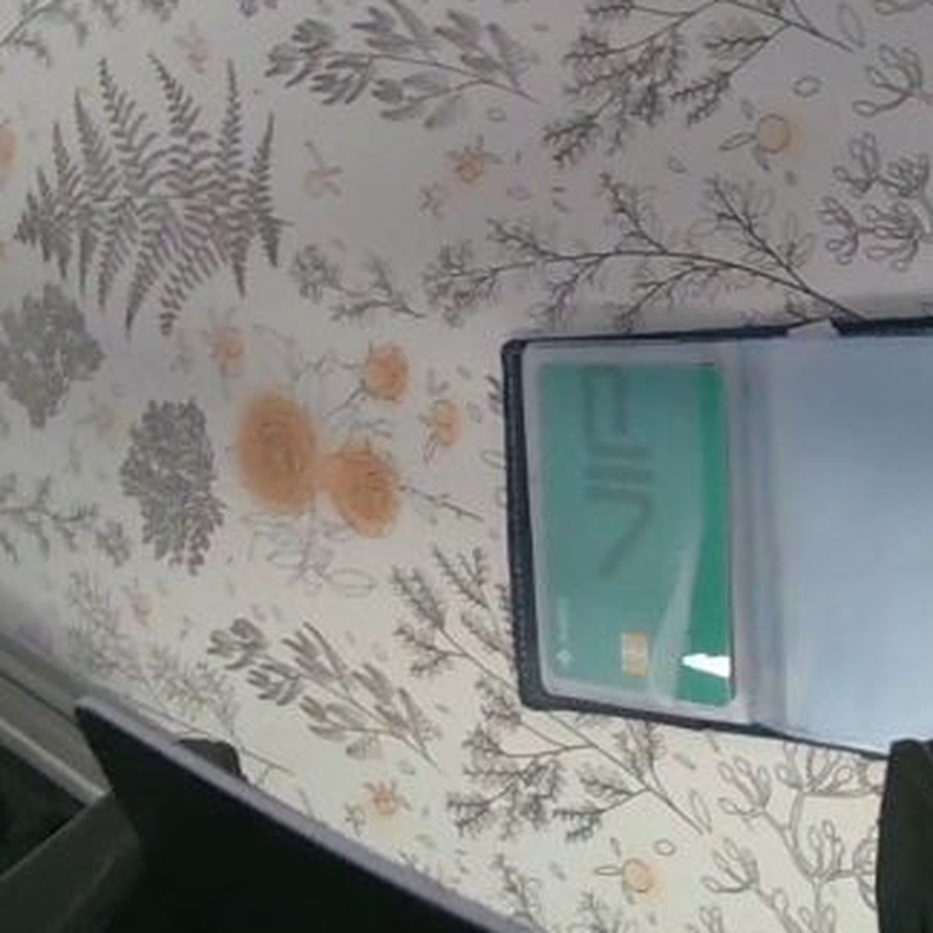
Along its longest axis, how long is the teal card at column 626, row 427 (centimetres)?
I'd guess 8.6 centimetres.
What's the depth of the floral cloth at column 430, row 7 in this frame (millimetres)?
361 millimetres, roughly.
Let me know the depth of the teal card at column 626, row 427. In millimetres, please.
Roughly 316 millimetres from the viewpoint.
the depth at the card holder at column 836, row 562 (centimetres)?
Its depth is about 28.6 centimetres.
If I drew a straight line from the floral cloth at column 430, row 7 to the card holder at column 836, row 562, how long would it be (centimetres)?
About 19.6 centimetres.
